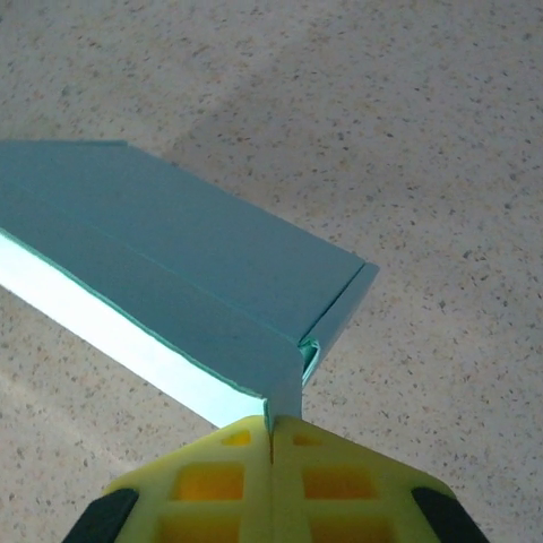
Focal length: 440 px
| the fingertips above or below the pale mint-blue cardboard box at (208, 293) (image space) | below |
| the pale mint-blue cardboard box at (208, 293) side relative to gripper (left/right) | left |
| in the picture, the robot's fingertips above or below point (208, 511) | above |
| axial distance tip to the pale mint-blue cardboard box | 24mm |
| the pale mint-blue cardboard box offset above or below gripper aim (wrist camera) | up 22mm |
